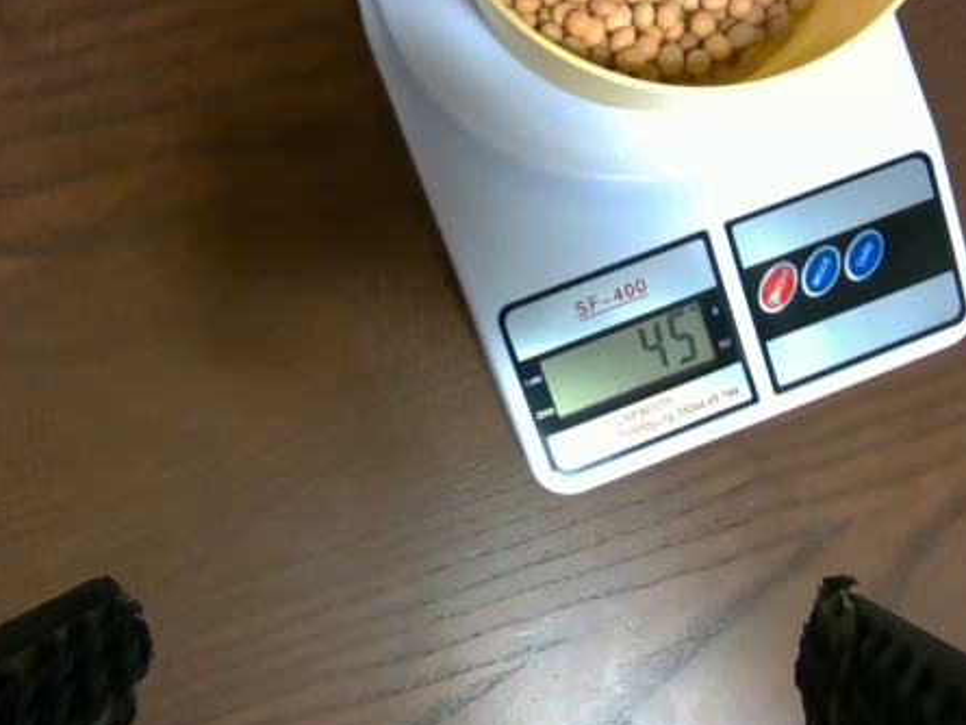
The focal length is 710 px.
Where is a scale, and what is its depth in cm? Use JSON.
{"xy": [430, 142], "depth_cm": 20.4}
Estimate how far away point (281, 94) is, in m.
0.22
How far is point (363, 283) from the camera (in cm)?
22.6
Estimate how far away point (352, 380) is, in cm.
22.7
